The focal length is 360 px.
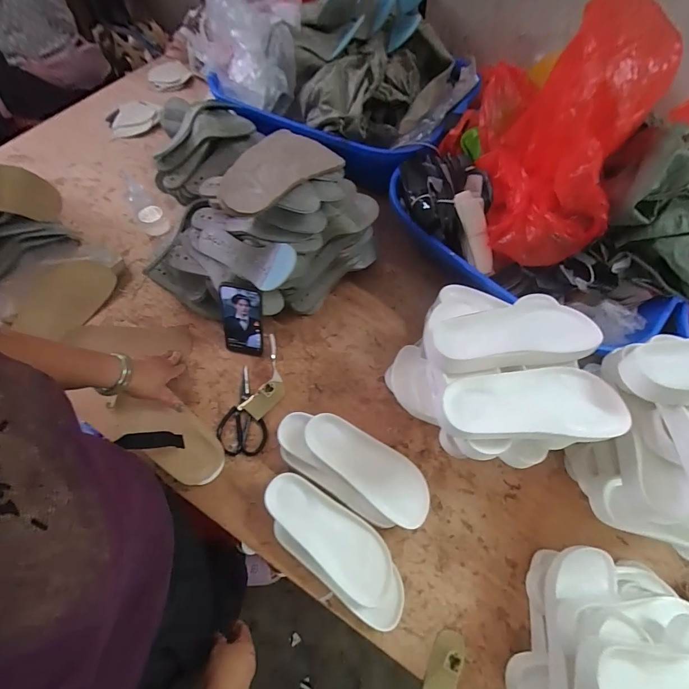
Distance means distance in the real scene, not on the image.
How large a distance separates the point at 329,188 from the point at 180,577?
62.1cm

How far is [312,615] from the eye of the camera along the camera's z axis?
1148 millimetres

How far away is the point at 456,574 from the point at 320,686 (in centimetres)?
81.1

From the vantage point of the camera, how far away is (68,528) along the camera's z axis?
0.22 m

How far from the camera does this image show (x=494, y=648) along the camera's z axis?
1.857 ft

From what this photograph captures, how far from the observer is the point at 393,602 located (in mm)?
557

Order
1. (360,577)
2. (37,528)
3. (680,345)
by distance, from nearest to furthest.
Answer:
(37,528)
(680,345)
(360,577)

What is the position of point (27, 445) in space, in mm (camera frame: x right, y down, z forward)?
(-200, 64, 228)

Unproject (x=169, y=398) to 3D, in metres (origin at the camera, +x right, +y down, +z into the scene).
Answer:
(-0.316, 0.097, 0.652)

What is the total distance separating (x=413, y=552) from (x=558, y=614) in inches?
8.49

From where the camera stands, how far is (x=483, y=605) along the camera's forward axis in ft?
1.94

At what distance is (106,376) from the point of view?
1.801 feet

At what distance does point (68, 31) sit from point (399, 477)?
1.75m

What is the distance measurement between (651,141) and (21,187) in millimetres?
1163

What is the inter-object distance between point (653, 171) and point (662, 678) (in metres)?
0.65

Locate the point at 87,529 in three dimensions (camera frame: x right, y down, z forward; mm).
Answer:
(-160, 115, 225)

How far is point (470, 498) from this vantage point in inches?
26.21

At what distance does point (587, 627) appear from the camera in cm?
44.3

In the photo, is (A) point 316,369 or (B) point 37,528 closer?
(B) point 37,528

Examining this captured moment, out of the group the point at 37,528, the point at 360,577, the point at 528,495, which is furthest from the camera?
the point at 528,495

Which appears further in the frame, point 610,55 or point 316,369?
point 316,369

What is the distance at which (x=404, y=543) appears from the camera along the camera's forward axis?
2.052 ft

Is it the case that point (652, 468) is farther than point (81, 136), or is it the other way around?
point (81, 136)
